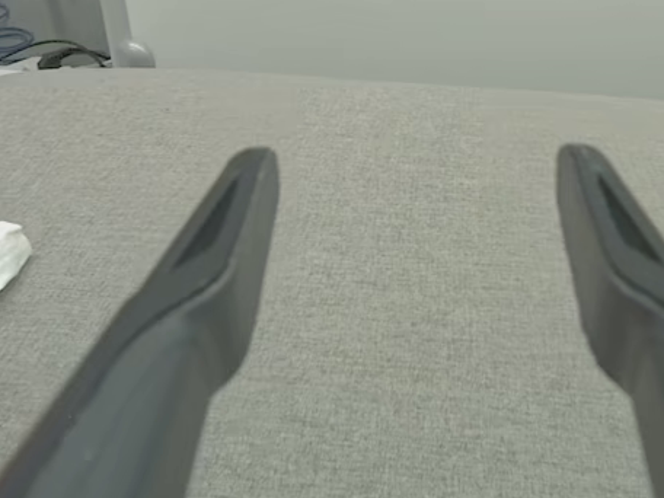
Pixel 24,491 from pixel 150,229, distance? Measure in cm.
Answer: ~28.7 centimetres.
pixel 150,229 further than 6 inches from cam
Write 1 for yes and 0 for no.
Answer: 1
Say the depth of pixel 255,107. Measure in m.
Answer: ~0.437 metres.
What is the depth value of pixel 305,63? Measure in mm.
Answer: ~737 millimetres.
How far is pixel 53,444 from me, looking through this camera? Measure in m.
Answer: ~0.068 metres.
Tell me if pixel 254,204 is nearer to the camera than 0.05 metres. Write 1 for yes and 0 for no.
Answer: 0
